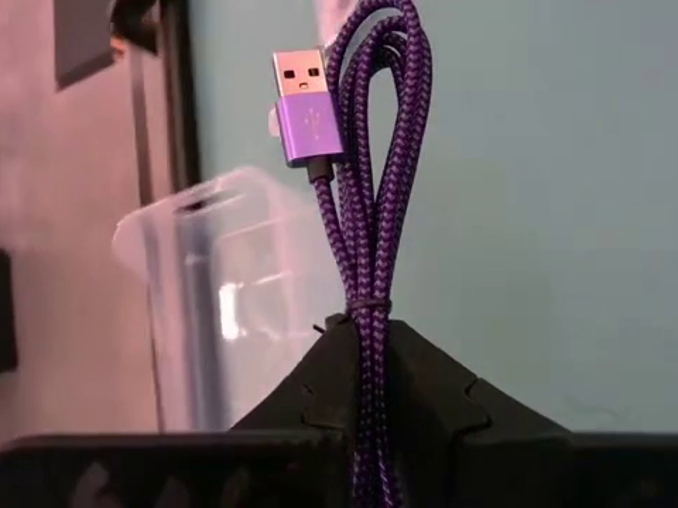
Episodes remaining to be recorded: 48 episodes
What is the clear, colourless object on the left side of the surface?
It is a transparent plastic container.
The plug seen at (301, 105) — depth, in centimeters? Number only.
10.6
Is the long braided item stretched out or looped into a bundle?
Looped into a bundle
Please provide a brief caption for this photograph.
Bundled purple USB cable held by a gripper
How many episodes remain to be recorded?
48 episodes
